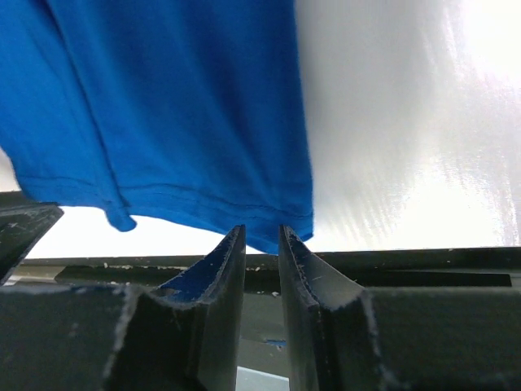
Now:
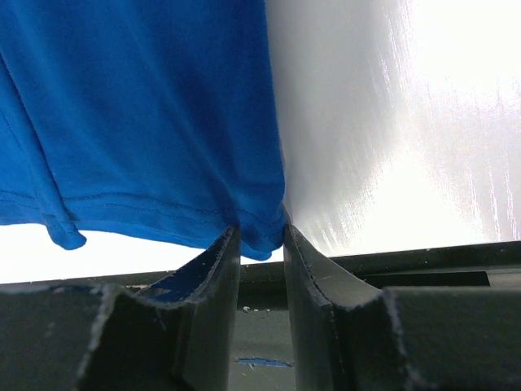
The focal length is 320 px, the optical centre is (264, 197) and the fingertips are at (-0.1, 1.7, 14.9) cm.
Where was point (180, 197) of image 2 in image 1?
[217, 191]
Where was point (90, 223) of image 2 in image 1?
[141, 209]
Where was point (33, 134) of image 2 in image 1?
[97, 132]
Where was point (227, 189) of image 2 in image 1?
[258, 186]
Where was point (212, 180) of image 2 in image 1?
[245, 177]
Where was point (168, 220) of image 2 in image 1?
[206, 211]
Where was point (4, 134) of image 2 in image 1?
[72, 130]
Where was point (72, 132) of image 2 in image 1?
[132, 132]
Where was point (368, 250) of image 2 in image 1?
[390, 247]
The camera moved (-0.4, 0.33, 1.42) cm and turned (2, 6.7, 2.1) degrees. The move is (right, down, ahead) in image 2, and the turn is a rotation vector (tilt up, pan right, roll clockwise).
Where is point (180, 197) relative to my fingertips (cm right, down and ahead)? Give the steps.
Same point in image 1: (217, 191)
Lens distortion: small
Corrected for the turn = (217, 191) rotated by (-2, -6.7, -2.1) degrees = (178, 205)
Disparity in y = 205 − 197 = 8 px, too small to triangulate
Estimated depth ≈ 14.7 cm
Right of the camera = (x − centre x) × depth / focal length = (180 − 264) × 14.7 / 320 = -3.9 cm
Down from the camera = (y − centre y) × depth / focal length = (197 − 197) × 14.7 / 320 = 0.0 cm
Offset = (right, down, depth) − fingertips = (-3.9, 0.0, 14.7) − (-0.1, 1.7, 14.9) = (-3.8, -1.7, -0.2) cm
Between the fingers? maybe
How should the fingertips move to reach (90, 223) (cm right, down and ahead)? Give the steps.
Same point in image 1: (141, 209)
Lens distortion: small
Corrected for the turn = (141, 209) rotated by (-2, -6.7, -2.1) degrees = (96, 227)
Disparity in x = 96 − 90 = 6 px, too small to triangulate
Estimated depth ≈ 17.0 cm
Right of the camera = (x − centre x) × depth / focal length = (90 − 264) × 17.0 / 320 = -9.2 cm
Down from the camera = (y − centre y) × depth / focal length = (223 − 197) × 17.0 / 320 = 1.4 cm
Offset = (right, down, depth) − fingertips = (-9.2, 1.4, 17.0) − (-0.1, 1.7, 14.9) = (-9.1, -0.3, 2.1) cm
Between the fingers? no
